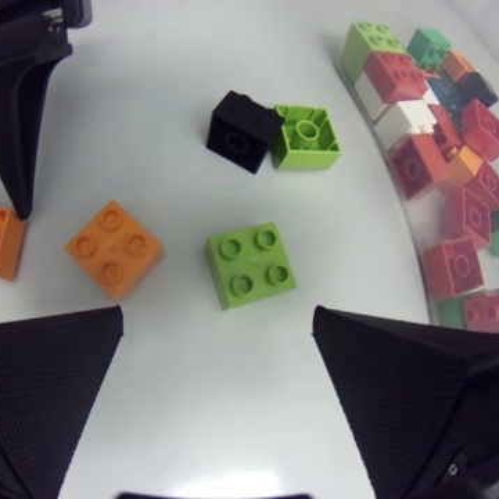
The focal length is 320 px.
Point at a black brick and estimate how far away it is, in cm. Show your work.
Location: (240, 132)
Edge pixels: (212, 114), (270, 146)
Span in pixels = sqrt((270 - 212)^2 + (146 - 114)^2) = 66 px
True span: about 3.1 cm
Depth = focal length * true span / span in pixels = 320 * 3.1 / 66 = 15.0 cm
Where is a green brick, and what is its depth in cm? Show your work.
Location: (251, 264)
Edge pixels: (212, 275), (284, 253)
Span in pixels = sqrt((284 - 212)^2 + (275 - 253)^2) = 75 px
True span: about 3.2 cm
Depth = focal length * true span / span in pixels = 320 * 3.2 / 75 = 13.7 cm
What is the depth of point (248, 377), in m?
0.135
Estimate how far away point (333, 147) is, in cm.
15.9
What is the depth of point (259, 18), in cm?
21.8
